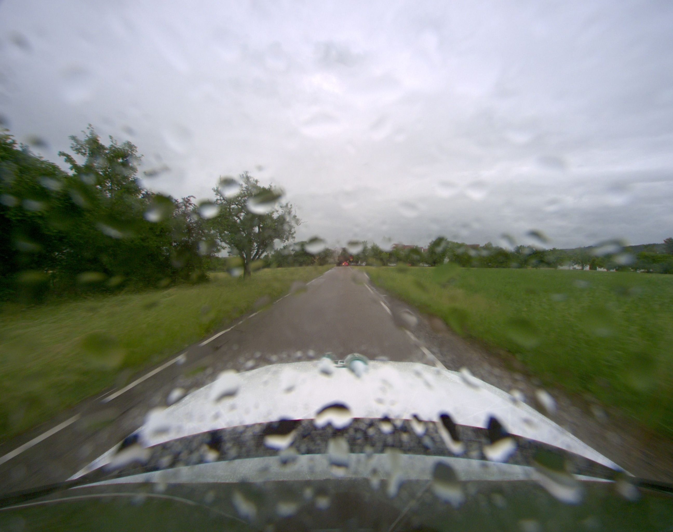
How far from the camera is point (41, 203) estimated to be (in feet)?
26.6

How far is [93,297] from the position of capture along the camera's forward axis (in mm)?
9897

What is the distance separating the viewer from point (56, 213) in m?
8.30

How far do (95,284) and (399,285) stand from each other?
1578 centimetres

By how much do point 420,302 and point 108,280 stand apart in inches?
631

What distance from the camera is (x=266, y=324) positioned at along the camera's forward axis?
652 centimetres

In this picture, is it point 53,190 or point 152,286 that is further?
point 152,286

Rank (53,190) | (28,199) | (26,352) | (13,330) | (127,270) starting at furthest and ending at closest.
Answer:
1. (127,270)
2. (53,190)
3. (28,199)
4. (13,330)
5. (26,352)

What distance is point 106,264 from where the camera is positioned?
1273 cm

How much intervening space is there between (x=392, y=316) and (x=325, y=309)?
2.26m

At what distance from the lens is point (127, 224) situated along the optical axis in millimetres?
13257

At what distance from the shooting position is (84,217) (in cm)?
999

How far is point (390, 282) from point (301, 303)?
21.5 feet

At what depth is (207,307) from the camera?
6.51 meters

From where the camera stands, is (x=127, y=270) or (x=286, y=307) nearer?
(x=286, y=307)

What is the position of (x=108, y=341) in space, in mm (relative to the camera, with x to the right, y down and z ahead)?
(-3849, 1265, 4170)

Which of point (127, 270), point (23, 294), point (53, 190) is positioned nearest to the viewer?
point (53, 190)

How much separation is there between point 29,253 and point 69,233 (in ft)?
6.67

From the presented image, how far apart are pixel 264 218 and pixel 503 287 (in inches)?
548

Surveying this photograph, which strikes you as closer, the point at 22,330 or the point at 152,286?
the point at 22,330

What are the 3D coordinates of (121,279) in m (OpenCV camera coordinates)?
(-11.62, 0.80, 13.33)

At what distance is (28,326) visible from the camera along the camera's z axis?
615 centimetres

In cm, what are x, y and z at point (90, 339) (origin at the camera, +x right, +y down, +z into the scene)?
(-374, 110, 376)
